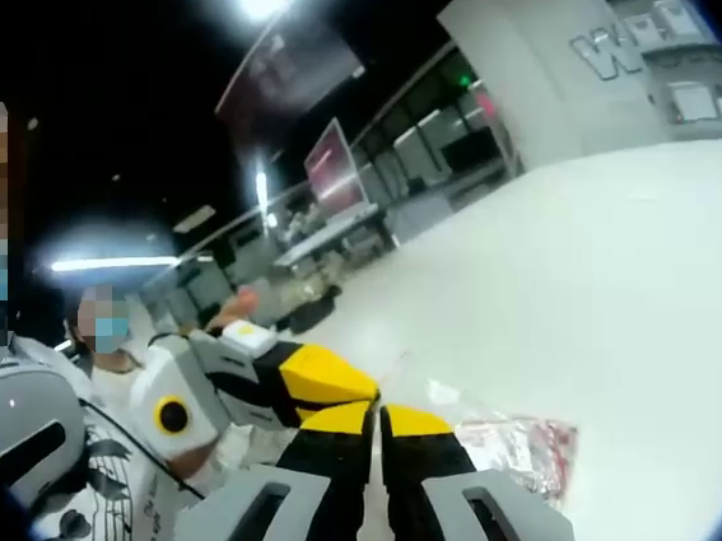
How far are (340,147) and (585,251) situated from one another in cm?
57.1

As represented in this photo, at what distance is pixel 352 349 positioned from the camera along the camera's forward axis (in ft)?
1.083

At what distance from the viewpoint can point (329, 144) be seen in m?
0.667

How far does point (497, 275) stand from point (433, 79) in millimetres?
3975

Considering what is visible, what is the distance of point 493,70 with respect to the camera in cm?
205.4

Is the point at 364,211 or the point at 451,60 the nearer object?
the point at 364,211

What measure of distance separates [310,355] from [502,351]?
153 mm

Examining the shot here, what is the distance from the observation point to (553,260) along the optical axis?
26.8 cm

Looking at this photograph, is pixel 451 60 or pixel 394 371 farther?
pixel 451 60

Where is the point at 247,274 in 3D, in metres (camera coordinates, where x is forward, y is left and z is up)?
(4.233, 1.894, -0.056)

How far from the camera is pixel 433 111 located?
11.112 feet

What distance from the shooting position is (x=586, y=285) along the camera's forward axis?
19.3 cm

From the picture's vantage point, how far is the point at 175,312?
428.4 cm

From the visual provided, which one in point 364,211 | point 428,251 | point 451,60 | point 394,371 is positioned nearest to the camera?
point 394,371

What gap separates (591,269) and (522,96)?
293.3cm

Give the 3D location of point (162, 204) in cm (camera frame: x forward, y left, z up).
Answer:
(325.5, 308.4, 104.2)

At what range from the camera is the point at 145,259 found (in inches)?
156.04

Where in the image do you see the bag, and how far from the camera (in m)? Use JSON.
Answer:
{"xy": [527, 448], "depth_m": 0.099}
